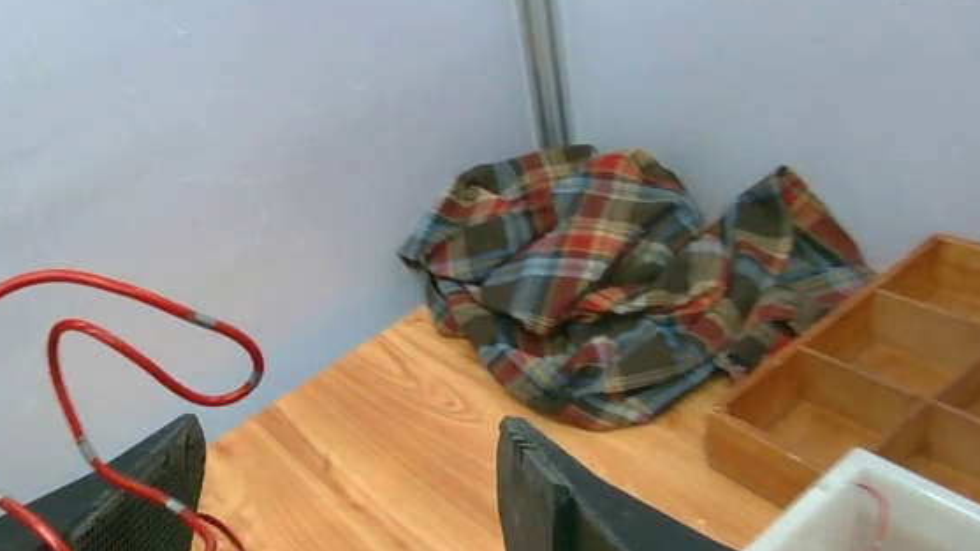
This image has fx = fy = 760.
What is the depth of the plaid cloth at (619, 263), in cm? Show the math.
Real span ≈ 31.2 cm
Edges: (472, 341), (793, 173)
Apparent span = sqrt((793 - 472)^2 + (341 - 173)^2) = 362 px
Depth = focal length * real span / apparent span = 760 * 31.2 / 362 = 65.5 cm
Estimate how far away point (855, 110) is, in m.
0.577
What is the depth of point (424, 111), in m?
0.745
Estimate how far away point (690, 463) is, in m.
0.522
